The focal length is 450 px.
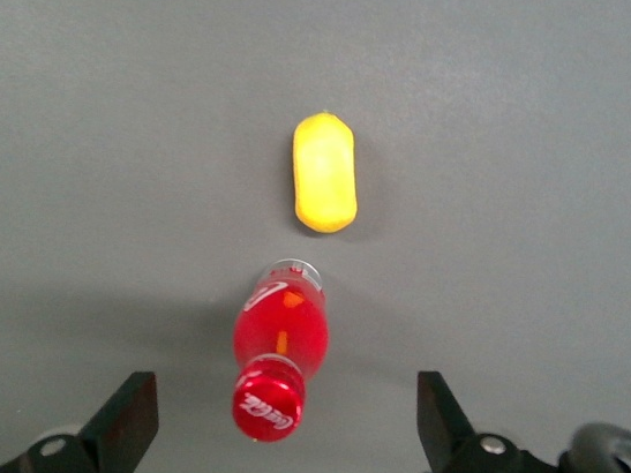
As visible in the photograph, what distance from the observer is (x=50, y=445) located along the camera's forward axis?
99 millimetres

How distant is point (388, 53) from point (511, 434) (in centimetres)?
32.4

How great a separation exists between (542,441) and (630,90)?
29.2 cm

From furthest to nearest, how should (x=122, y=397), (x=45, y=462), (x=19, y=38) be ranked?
(x=19, y=38) → (x=122, y=397) → (x=45, y=462)

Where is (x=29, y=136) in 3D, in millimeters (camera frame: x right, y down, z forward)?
(-218, -76, 331)

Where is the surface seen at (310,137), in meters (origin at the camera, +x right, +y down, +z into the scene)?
(-0.003, -0.066, 0.298)

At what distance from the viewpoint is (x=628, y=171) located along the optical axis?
1.148 ft

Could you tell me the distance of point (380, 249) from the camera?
35.0cm

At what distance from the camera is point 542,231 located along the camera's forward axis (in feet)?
1.158

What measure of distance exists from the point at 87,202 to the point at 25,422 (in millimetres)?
188

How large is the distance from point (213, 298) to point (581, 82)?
33.2 cm

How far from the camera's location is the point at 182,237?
344 millimetres

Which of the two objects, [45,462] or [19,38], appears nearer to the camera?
[45,462]

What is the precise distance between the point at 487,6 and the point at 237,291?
290 millimetres

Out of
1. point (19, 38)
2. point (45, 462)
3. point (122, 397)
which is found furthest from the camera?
point (19, 38)

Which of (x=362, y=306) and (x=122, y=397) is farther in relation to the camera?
(x=362, y=306)

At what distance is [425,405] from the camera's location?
0.130 metres

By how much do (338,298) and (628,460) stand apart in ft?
0.930

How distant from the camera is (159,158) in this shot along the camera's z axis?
13.25 inches

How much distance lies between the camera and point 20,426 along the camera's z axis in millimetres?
357

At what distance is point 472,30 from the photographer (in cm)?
33.3

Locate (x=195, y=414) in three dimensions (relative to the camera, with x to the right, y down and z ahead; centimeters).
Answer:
(-9.7, 14.5, 36.1)
